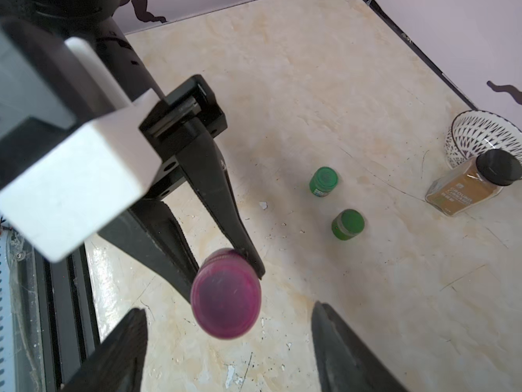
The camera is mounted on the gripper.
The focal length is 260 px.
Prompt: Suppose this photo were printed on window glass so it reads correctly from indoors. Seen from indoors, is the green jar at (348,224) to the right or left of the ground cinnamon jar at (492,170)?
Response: left

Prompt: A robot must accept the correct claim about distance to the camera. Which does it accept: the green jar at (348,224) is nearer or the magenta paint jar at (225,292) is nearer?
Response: the magenta paint jar is nearer

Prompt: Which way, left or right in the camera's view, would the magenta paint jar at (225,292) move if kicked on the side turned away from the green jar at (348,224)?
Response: right

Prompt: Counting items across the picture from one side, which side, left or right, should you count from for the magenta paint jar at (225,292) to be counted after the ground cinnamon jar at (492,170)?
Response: right

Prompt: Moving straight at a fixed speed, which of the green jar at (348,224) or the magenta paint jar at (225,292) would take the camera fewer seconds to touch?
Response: the magenta paint jar

